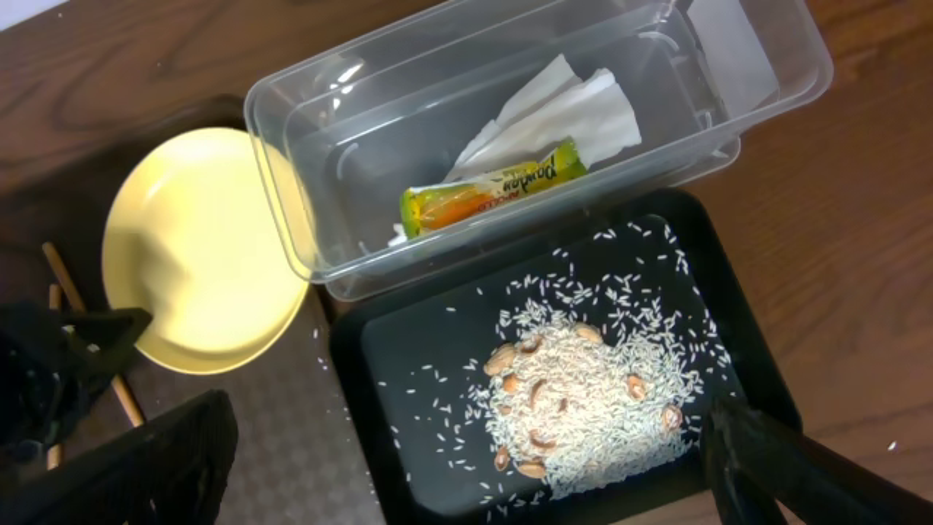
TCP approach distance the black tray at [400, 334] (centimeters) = 22.9
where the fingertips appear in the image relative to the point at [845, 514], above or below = above
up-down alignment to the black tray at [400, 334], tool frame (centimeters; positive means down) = 12.7
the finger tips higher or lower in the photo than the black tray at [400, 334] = lower
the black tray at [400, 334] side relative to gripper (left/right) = left
